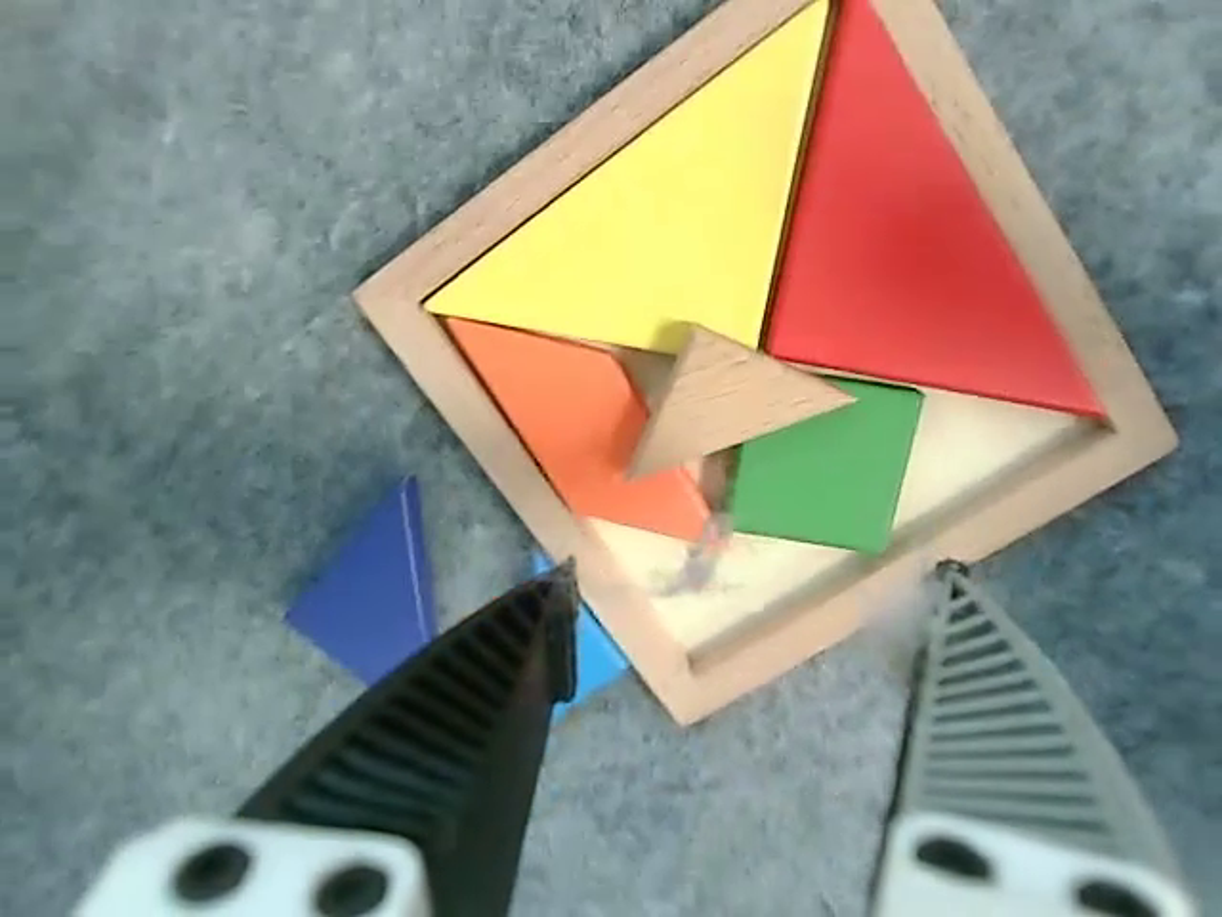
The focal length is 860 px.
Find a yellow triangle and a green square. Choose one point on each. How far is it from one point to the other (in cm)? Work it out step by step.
Yellow triangle: pixel (661, 218), depth ≈ 16.6 cm
Green square: pixel (831, 465), depth ≈ 17.6 cm
Gap in the image plane ≈ 5.9 cm
Depth gap = 17.6 − 16.6 = 1.0 cm
Total distance = √(gap in the image plane² + depth gap²) = √(5.9² + 1.0²) = 6.0 cm
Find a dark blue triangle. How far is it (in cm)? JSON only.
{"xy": [375, 593], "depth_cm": 19.5}
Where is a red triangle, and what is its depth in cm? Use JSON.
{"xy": [909, 251], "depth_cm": 16.4}
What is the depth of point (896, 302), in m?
0.166
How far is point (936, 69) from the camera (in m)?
0.155
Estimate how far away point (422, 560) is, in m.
0.195
